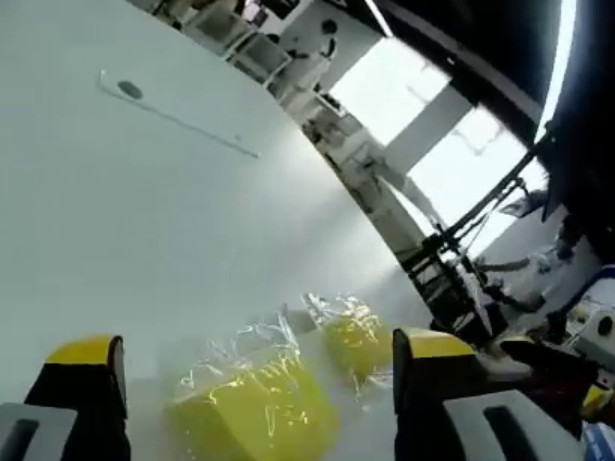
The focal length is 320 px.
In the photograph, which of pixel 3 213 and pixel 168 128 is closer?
pixel 3 213

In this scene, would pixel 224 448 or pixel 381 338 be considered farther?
pixel 381 338

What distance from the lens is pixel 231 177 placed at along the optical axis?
400mm

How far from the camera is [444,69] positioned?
15.268 feet

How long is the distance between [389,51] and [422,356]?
622.3 cm

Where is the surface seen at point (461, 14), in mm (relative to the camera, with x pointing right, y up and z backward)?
(2125, 2624, -3032)

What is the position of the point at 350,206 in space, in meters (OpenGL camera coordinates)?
(0.111, 0.061, -0.819)

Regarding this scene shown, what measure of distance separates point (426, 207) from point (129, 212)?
15.580 ft

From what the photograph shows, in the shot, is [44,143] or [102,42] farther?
[102,42]

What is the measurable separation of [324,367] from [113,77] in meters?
0.42

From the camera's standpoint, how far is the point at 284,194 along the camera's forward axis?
0.51 meters

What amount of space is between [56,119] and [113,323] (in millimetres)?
190

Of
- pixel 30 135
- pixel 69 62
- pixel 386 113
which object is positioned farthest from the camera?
pixel 386 113

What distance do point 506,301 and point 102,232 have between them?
2.47 metres

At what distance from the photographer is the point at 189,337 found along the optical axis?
19.3 centimetres

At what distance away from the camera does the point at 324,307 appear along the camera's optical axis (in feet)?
1.11

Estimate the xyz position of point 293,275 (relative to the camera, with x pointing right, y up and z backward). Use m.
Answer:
(-0.015, -0.051, -0.358)

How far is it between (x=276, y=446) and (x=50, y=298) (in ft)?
0.47

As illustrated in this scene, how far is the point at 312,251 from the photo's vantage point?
447 mm

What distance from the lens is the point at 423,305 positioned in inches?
29.32

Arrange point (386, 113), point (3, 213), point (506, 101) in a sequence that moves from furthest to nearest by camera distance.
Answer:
point (386, 113) → point (506, 101) → point (3, 213)

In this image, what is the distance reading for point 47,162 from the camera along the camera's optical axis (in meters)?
0.17

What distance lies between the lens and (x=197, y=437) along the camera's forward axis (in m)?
0.14
